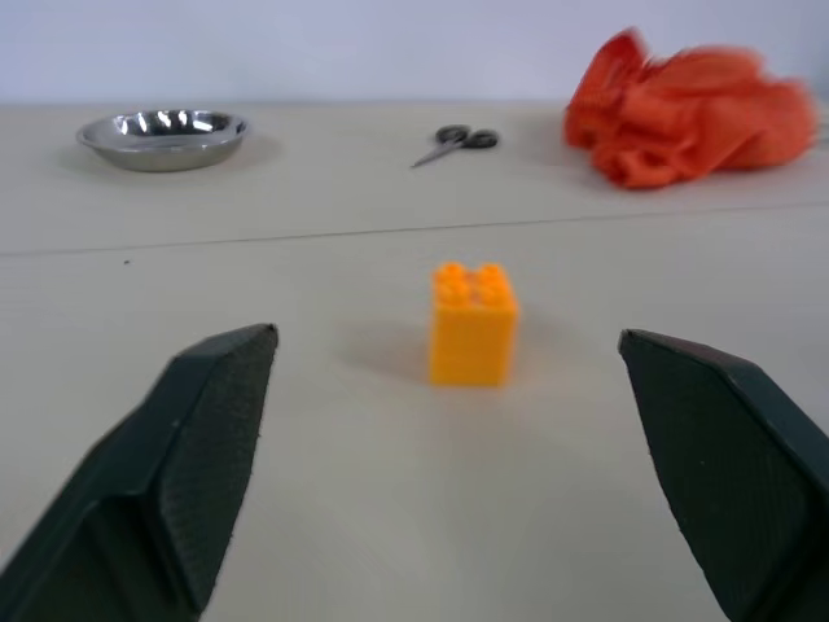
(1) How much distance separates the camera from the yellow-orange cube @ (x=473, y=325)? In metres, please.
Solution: 0.207 m
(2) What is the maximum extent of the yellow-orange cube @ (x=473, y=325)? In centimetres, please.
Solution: 5.2 cm
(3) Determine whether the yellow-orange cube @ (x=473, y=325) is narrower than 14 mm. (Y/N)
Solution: N
